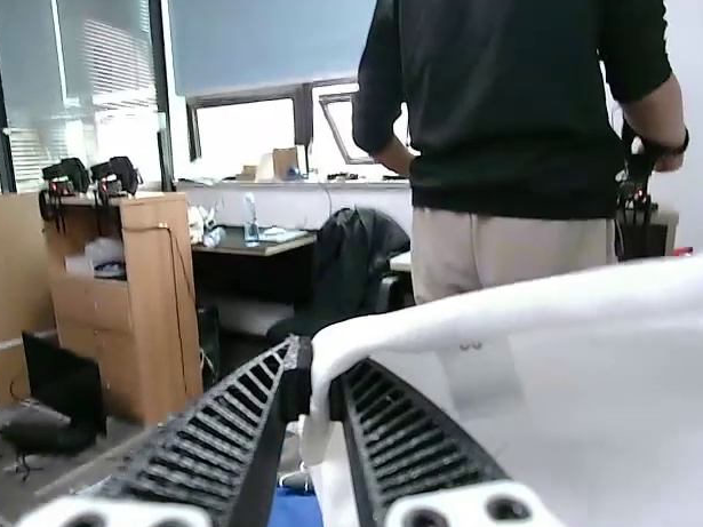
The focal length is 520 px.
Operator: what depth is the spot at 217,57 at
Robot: 269.2 centimetres
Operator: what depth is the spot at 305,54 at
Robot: 241.0 centimetres
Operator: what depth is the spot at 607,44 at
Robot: 75.7 centimetres
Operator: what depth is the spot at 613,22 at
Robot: 73.6 centimetres
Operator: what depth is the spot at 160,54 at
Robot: 285.1 centimetres
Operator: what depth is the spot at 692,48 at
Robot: 165.3 centimetres
